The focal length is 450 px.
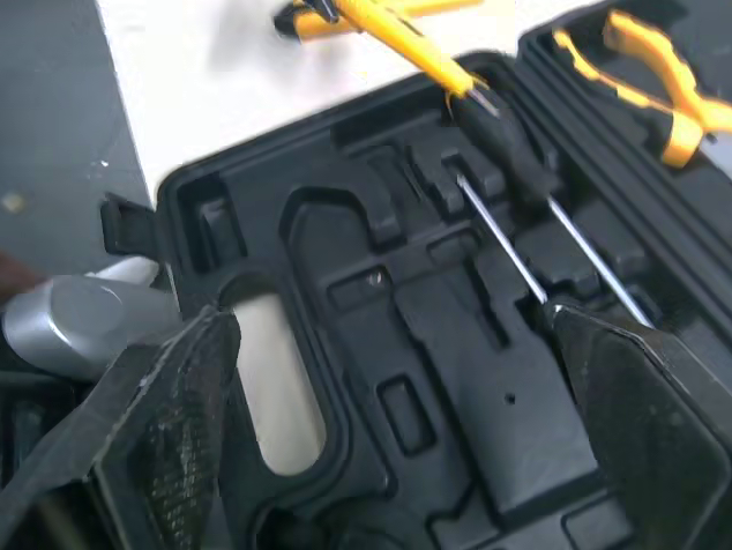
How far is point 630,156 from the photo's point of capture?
7.50 inches

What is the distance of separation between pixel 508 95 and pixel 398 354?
0.457 feet

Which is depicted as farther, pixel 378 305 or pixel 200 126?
pixel 200 126

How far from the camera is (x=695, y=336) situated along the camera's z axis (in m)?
0.16

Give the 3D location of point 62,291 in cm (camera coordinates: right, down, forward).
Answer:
(-24.9, 1.4, 37.2)

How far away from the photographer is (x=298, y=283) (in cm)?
19.3

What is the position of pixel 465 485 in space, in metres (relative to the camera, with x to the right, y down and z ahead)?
(0.034, 0.072, 0.155)

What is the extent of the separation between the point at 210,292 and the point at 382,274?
0.07 metres

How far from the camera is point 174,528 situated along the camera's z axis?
0.212ft

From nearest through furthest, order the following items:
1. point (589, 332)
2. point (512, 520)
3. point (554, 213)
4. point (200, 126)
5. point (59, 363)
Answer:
point (589, 332) < point (512, 520) < point (554, 213) < point (200, 126) < point (59, 363)

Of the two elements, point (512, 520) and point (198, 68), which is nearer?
point (512, 520)

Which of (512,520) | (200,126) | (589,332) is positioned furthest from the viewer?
(200,126)

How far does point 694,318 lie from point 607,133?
0.09 meters

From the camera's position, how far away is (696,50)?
0.21m

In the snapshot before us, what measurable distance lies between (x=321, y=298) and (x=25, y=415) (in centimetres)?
23.7

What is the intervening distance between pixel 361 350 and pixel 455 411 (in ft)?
0.15

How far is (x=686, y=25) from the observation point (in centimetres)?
22.4

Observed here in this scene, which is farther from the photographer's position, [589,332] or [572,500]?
[572,500]

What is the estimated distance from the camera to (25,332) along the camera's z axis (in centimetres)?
34.9

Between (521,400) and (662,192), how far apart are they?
0.338 feet

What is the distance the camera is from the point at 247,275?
19.3 cm

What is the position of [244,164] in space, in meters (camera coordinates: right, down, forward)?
(-0.061, -0.055, 0.227)

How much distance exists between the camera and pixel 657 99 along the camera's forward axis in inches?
8.11
